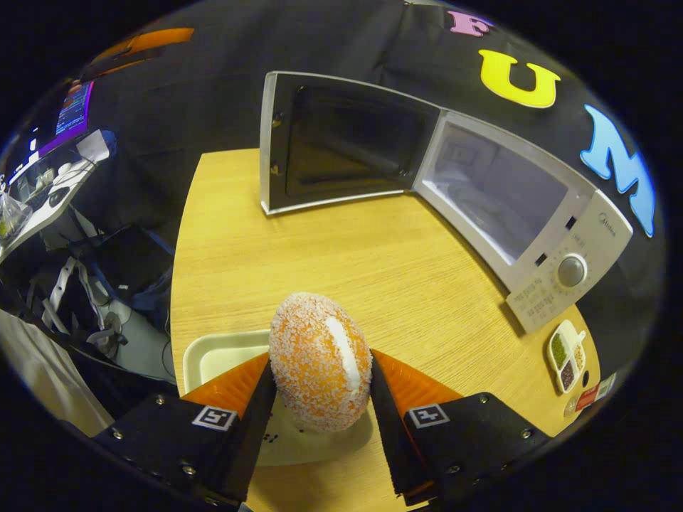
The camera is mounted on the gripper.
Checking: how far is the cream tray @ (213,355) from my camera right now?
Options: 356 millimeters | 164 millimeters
164 millimeters
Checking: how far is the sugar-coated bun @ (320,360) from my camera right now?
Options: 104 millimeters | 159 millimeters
104 millimeters
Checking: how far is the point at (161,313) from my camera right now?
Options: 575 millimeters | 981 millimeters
575 millimeters
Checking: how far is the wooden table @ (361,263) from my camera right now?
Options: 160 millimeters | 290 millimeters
290 millimeters
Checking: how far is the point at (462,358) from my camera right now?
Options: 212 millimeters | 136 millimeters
212 millimeters
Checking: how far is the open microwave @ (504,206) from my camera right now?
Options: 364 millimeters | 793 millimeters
364 millimeters
